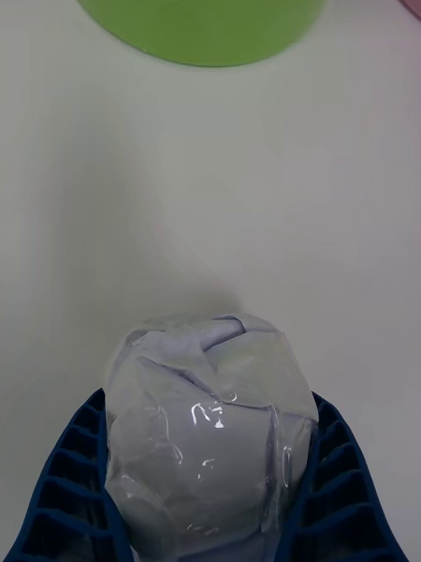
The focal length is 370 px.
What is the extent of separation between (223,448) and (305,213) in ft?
0.395

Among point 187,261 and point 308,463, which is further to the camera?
point 187,261

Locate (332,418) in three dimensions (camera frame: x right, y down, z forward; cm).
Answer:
(3.7, 4.1, 11.0)

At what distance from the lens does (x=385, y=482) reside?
147mm

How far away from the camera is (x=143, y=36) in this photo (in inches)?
6.86

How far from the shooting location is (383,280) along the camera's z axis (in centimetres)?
16.9

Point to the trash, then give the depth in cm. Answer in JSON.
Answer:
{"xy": [210, 433], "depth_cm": 8.7}

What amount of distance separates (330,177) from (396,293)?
0.064 metres

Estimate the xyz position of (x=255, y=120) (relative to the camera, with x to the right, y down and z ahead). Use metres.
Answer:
(0.023, -0.081, 0.185)

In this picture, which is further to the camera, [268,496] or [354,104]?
[354,104]

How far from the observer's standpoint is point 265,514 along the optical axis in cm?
8.9

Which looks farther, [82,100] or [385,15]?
[385,15]

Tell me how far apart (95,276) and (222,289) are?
53 mm

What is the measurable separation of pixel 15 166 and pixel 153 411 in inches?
5.26

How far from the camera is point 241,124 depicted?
7.22 inches

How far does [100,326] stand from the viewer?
0.148 metres

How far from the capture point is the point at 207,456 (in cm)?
8.6

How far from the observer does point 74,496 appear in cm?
8.8
